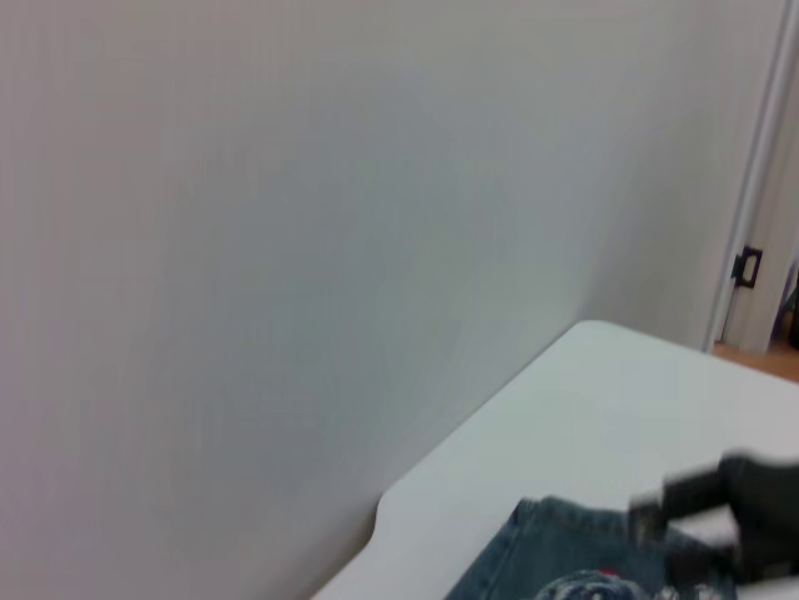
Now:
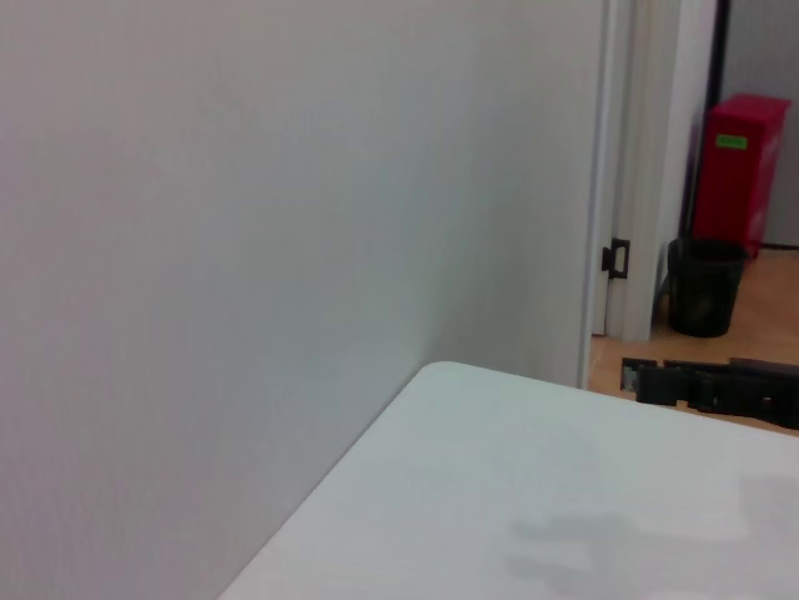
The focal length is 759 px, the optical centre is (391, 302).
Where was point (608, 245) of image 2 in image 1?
[740, 253]
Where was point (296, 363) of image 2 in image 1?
[494, 290]
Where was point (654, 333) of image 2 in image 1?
[773, 346]
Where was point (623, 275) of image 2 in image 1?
[750, 284]
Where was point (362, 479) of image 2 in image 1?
[527, 400]
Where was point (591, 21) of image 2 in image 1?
[768, 29]
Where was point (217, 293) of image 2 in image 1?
[458, 218]
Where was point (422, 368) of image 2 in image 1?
[577, 322]
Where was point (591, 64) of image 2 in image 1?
[762, 70]
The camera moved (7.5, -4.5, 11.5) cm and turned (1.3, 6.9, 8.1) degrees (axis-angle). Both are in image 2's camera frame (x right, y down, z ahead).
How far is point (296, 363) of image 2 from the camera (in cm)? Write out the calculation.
In image 1: (494, 290)
Lens distortion: small
With the camera's turn undone = (494, 290) rotated by (-1.3, -6.9, -8.1) degrees = (401, 299)
Parallax in x = 401 - 296 = 105 px
Pixels from centre = 401 - 391 = 10 px
Depth = (focal length * move right - pixels from centre * move ahead) / parallax = (759 * 7.5 - 10 * 11.5) / 105 = (5692.5 - 115) / 105 = 5577.5 / 105 = 53.1 cm
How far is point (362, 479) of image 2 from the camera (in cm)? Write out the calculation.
In image 1: (527, 400)
Lens distortion: small
With the camera's turn undone = (527, 400) rotated by (-1.3, -6.9, -8.1) degrees = (448, 402)
Parallax in x = 448 - 362 = 86 px
Pixels from centre = 448 - 391 = 57 px
Depth = (focal length * move right - pixels from centre * move ahead) / parallax = (759 * 7.5 - 57 * 11.5) / 86 = (5692.5 - 655.5) / 86 = 5037 / 86 = 58.6 cm
